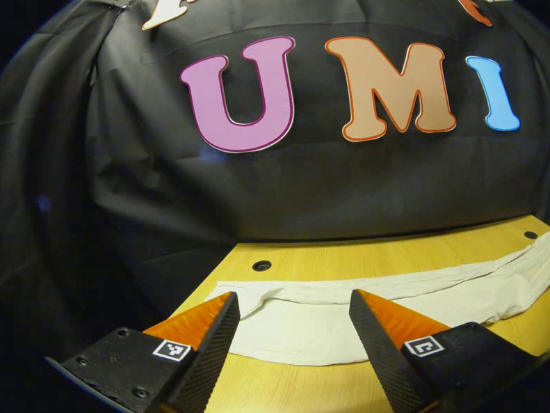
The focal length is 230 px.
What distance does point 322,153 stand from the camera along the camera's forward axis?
1.663 feet

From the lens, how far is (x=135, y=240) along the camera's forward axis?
67.5 centimetres

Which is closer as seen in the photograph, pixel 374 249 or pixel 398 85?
pixel 398 85

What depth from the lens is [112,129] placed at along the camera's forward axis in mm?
545

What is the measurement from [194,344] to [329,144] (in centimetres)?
50.2

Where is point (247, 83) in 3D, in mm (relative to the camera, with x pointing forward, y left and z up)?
(460, 72, 336)

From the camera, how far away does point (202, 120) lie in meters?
0.523

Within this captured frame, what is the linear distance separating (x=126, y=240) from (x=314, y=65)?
0.850 m

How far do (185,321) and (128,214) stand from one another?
2.293ft

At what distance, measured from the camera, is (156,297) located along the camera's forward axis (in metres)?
0.738

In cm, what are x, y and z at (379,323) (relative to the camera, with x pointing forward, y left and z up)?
(10.0, -5.8, -7.6)

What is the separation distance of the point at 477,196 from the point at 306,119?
55.0 centimetres

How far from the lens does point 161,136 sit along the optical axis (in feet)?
1.851

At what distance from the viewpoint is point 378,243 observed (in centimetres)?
56.3

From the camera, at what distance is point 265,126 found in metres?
0.501
